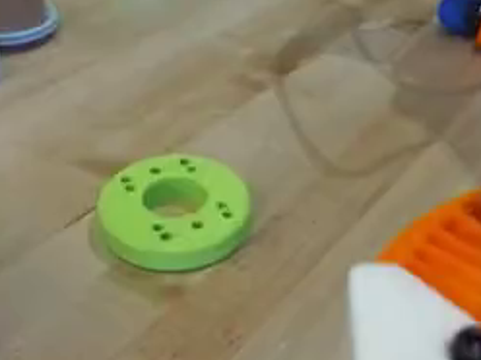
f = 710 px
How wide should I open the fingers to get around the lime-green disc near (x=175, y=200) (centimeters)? about 9 centimeters
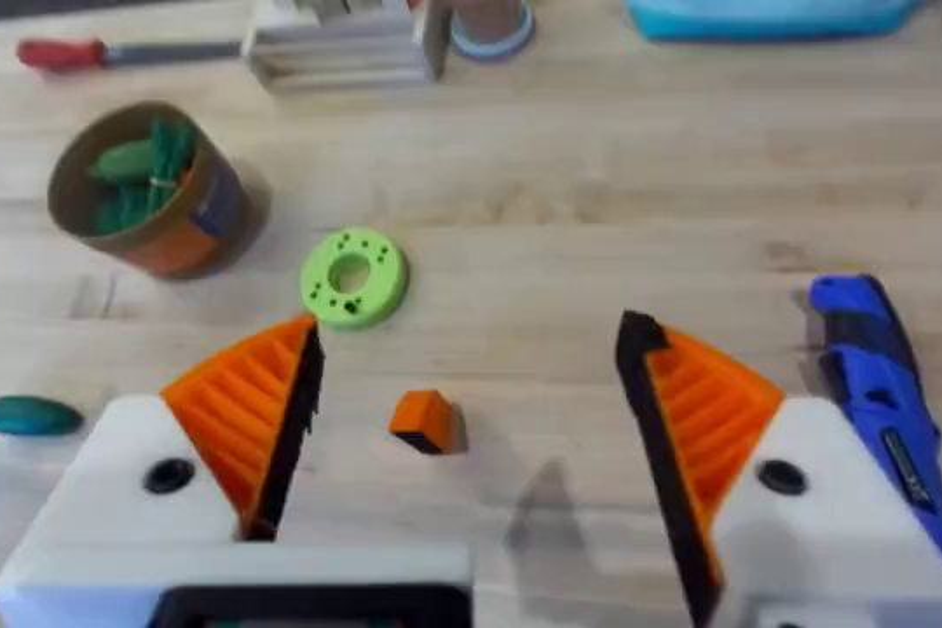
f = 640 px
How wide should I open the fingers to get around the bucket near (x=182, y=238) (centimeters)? about 16 centimeters
